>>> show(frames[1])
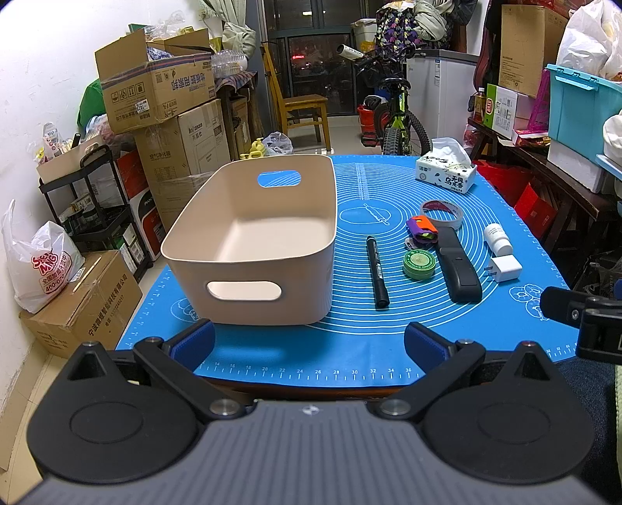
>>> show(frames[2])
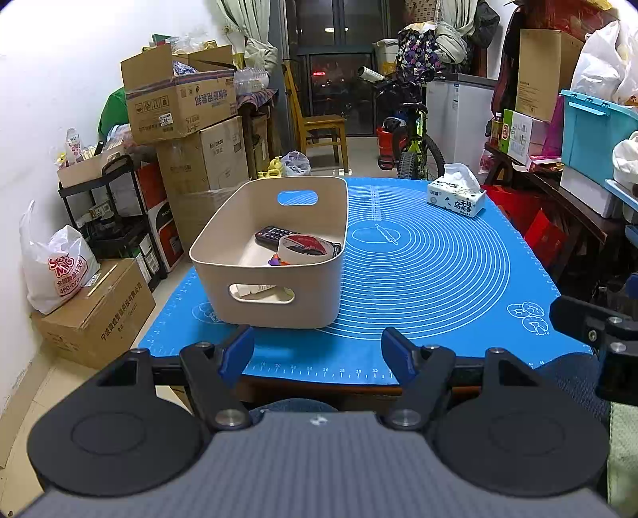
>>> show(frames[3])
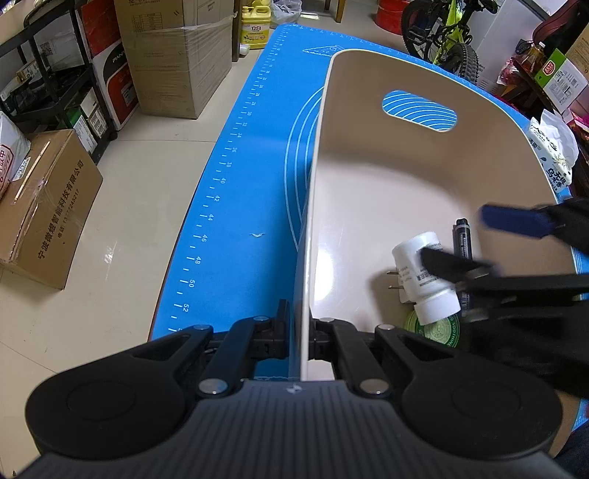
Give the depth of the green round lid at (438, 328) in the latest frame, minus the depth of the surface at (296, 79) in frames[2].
-2608 millimetres
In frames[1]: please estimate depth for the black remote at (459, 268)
385 millimetres
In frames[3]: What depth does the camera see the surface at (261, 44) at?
1126 millimetres
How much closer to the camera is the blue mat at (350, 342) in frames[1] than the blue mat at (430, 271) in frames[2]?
168 millimetres
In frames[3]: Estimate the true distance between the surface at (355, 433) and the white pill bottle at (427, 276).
154 millimetres
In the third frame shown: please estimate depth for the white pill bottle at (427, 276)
175 millimetres
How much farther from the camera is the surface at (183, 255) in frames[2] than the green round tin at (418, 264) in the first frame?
1032 millimetres
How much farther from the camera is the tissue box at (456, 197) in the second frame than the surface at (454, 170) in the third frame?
393 millimetres
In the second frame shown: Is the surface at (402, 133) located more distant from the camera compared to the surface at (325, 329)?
yes
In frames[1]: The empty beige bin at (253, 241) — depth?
513 millimetres
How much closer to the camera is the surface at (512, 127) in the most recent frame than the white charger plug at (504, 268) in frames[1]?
179 millimetres
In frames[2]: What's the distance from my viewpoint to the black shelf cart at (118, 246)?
1028 millimetres
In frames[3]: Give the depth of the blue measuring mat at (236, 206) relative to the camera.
238 millimetres
